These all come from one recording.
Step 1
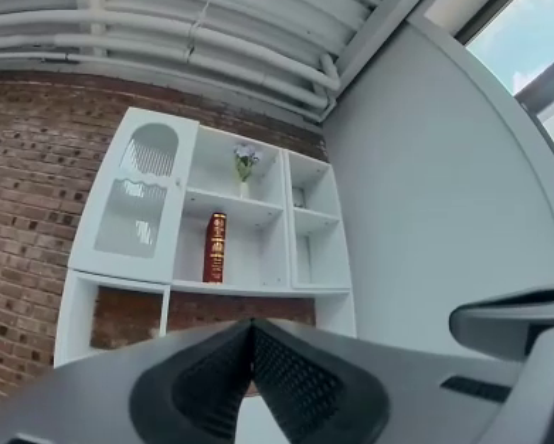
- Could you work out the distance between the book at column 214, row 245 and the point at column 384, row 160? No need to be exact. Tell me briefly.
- 1044 mm or so.
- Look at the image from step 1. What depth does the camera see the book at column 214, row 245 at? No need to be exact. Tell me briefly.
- Roughly 733 mm from the viewpoint.
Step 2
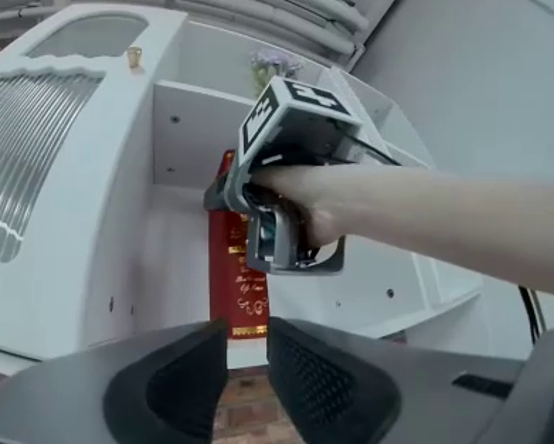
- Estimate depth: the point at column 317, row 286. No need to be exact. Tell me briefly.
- Roughly 488 mm.
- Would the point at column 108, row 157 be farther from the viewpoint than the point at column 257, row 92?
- No
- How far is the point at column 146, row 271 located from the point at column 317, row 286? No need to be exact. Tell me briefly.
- Roughly 365 mm in a straight line.
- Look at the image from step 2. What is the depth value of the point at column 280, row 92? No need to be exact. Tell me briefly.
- I'd say 161 mm.
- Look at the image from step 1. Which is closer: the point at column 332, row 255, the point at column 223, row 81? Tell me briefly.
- That's the point at column 332, row 255.
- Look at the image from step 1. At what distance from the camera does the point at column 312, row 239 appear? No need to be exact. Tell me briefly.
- The point at column 312, row 239 sits about 1115 mm away.
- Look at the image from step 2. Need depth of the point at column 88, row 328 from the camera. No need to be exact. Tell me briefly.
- I'd say 103 mm.
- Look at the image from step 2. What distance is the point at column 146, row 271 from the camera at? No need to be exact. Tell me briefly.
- Roughly 333 mm from the viewpoint.
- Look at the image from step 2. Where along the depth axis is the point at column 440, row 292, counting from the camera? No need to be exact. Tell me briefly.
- Approximately 282 mm.
